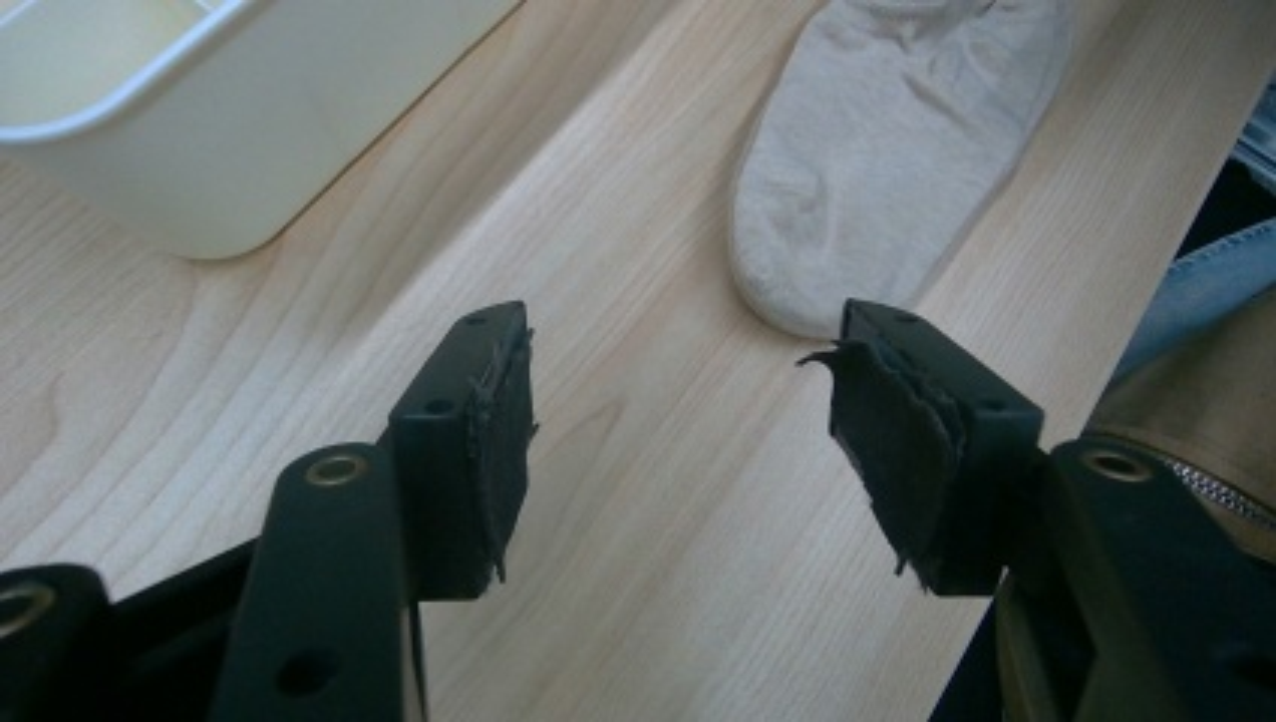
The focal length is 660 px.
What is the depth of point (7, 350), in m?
0.189
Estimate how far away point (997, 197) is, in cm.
23.2
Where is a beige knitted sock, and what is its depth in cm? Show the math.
Position in the image: (919, 82)
Opposite edges: (774, 89), (989, 197)
Span in the image = sqrt((989 - 774)^2 + (197 - 89)^2) = 241 px
Real span ≈ 8.6 cm
Depth = focal length * real span / span in the image = 660 * 8.6 / 241 = 23.6 cm
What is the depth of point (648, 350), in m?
0.206
